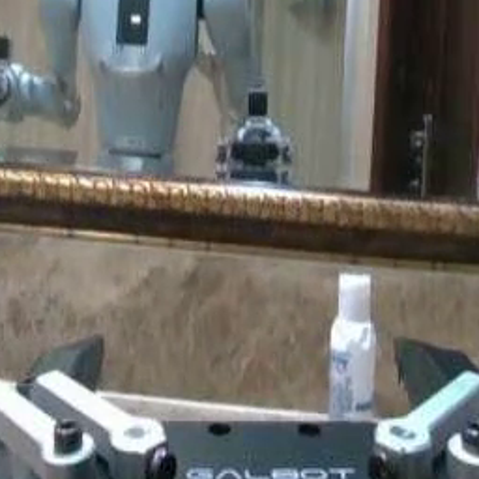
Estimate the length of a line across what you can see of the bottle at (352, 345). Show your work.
True span ≈ 3.7 cm
Edges: (329, 345), (374, 346)
Apparent span = √((374 - 329)² + (346 - 345)²) = 45 px
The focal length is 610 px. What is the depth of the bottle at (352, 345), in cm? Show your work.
Distance = focal length · true span / apparent span = 610 · 3.7 / 45 = 50.2 cm
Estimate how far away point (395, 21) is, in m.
1.288
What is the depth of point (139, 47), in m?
1.186
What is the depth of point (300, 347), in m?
0.640
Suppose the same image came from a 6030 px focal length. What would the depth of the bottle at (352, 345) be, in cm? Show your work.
Distance = focal length · true span / apparent span = 6030 · 3.7 / 45 = 495.8 cm
